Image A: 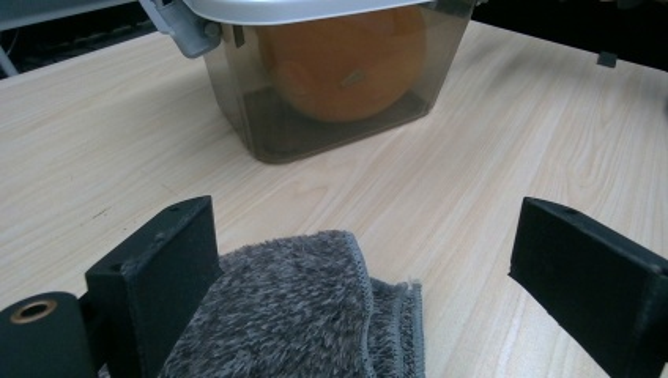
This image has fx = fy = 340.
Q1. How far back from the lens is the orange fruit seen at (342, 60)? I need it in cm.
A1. about 24 centimeters

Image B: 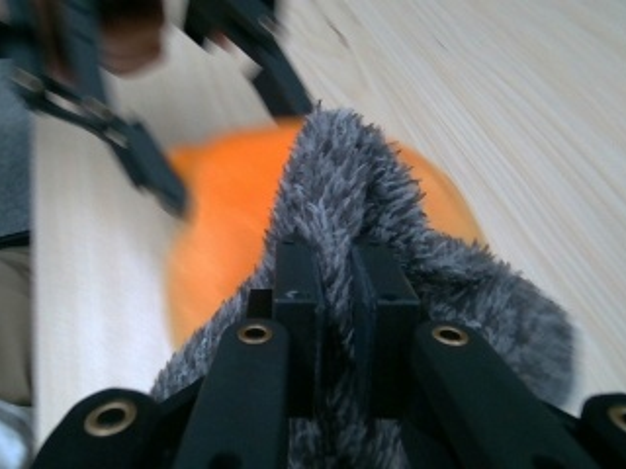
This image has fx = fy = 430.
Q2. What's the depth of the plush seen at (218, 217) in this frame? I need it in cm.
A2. about 12 centimeters

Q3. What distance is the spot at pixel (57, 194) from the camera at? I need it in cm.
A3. about 27 centimeters

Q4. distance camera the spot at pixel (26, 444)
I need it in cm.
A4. about 26 centimeters

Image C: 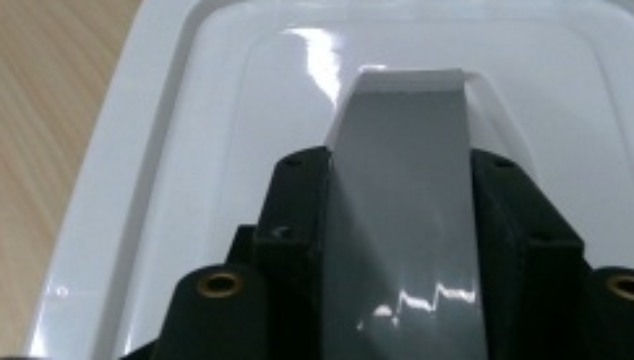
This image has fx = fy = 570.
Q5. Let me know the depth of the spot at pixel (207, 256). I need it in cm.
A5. about 13 centimeters

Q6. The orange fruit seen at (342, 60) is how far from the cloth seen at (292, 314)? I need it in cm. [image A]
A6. about 18 centimeters

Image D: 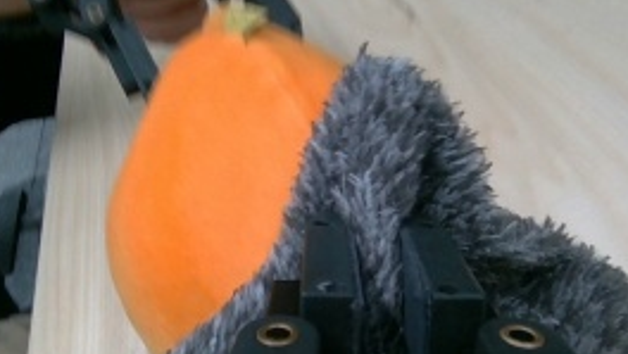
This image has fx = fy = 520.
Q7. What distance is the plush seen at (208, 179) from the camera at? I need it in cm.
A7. about 13 centimeters

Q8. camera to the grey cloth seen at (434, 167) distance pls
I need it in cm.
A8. about 9 centimeters

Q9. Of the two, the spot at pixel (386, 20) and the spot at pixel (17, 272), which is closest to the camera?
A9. the spot at pixel (386, 20)

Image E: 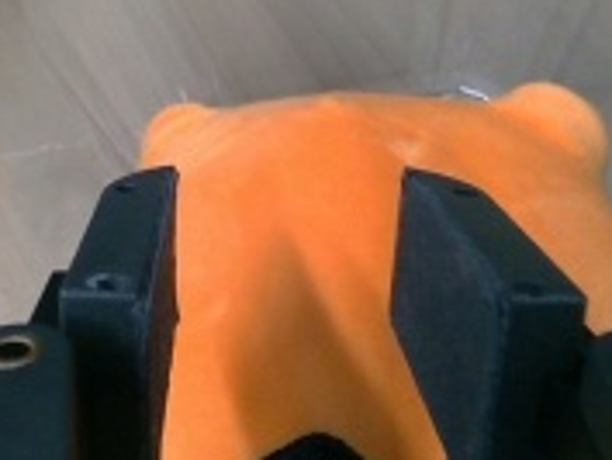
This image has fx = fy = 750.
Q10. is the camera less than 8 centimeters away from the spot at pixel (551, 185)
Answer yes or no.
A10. no

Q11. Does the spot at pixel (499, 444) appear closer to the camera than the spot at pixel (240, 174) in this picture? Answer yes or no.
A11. yes

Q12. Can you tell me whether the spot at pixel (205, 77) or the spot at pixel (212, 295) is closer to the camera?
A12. the spot at pixel (212, 295)

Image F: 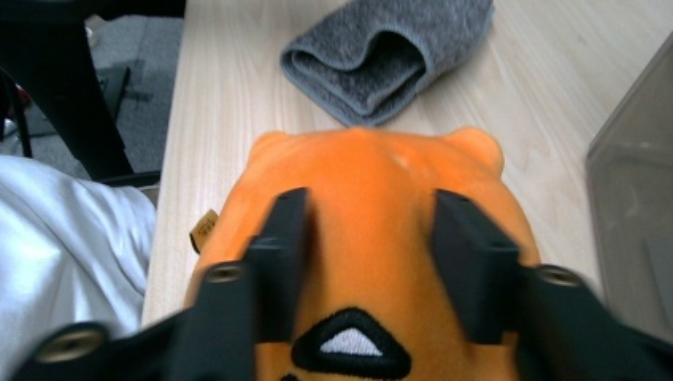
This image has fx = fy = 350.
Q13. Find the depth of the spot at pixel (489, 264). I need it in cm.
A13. about 7 centimeters

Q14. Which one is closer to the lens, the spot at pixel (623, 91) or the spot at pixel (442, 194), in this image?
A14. the spot at pixel (442, 194)

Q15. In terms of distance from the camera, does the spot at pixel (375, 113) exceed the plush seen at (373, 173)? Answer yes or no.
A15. yes

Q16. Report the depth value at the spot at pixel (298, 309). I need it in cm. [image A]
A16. about 14 centimeters

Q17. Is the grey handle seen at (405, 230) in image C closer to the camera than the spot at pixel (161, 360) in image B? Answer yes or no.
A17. yes

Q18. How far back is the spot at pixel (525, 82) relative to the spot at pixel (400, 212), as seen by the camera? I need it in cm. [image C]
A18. about 6 centimeters

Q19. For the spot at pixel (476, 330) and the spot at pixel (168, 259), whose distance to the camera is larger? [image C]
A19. the spot at pixel (168, 259)

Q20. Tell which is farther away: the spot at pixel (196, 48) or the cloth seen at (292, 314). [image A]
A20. the spot at pixel (196, 48)

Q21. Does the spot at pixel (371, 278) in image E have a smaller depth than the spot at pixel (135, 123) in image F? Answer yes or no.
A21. yes

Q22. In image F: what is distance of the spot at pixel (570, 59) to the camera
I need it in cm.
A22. about 28 centimeters

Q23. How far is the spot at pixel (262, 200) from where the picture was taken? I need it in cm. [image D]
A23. about 12 centimeters

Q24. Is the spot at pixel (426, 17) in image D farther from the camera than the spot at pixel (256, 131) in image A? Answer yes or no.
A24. yes

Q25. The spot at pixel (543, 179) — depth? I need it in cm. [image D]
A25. about 24 centimeters

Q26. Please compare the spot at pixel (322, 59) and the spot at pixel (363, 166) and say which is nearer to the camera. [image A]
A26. the spot at pixel (322, 59)

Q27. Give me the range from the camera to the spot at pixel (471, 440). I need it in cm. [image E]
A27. about 8 centimeters

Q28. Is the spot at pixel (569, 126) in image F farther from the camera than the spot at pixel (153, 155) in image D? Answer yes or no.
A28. yes

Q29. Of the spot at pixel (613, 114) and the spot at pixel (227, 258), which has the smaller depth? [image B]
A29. the spot at pixel (227, 258)

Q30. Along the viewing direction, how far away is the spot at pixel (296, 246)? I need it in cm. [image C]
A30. about 7 centimeters

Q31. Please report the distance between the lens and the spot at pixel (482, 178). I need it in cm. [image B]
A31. about 30 centimeters

